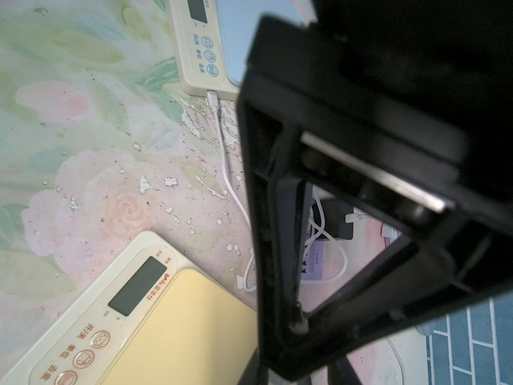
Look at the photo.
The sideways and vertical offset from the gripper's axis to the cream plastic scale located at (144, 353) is 12.8 centimeters left and 9.9 centimeters down.
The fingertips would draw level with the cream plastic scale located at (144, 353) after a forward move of 7.0 centimeters.
